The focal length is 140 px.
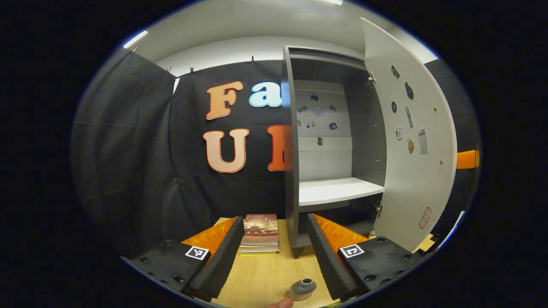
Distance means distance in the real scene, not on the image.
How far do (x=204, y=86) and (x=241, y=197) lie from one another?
3.453 ft

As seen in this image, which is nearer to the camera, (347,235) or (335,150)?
(347,235)

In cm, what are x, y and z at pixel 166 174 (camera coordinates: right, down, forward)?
(-75.2, 14.3, 71.5)

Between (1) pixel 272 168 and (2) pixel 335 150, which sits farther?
(1) pixel 272 168

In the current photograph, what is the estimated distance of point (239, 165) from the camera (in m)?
0.90

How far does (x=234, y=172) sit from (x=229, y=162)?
0.08m

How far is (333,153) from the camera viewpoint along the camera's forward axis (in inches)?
27.93

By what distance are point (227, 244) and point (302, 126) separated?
700 millimetres

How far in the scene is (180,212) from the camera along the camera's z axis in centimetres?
73.1

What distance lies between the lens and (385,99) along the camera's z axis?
0.35 m

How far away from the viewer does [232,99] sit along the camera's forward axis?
91.2cm

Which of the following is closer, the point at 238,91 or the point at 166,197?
the point at 166,197

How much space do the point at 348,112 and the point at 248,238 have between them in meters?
0.91

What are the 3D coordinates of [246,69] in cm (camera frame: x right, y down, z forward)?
(-25.2, -83.0, 92.1)

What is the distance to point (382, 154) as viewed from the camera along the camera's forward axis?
17.34 inches

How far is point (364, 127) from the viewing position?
0.57m

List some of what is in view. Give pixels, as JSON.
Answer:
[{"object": "wooden table", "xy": [265, 273]}]

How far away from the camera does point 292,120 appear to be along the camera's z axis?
1.278ft
